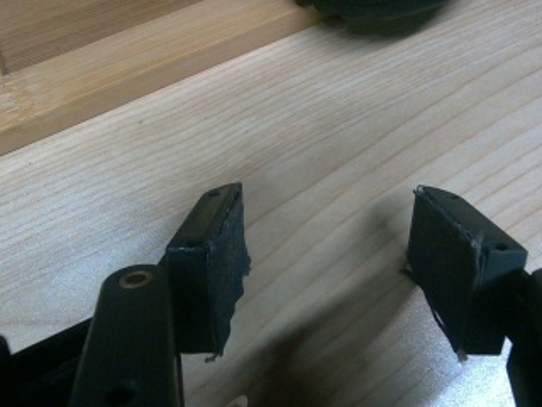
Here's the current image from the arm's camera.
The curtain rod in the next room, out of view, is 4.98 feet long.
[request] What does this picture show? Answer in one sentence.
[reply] Two dark gripper jaws are held apart over a pale wood-grain surface, with a wooden edge at the upper left and part of a dark object at the top.
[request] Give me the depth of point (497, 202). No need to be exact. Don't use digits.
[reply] Four inches.
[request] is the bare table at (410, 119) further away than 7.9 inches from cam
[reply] No.
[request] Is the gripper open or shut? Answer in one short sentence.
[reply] The gripper is open.
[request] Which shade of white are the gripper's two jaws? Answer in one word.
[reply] Black
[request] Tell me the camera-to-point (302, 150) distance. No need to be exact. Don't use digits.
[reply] Five inches.
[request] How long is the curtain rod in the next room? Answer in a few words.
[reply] 4.98 feet
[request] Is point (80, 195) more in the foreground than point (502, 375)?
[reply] No.
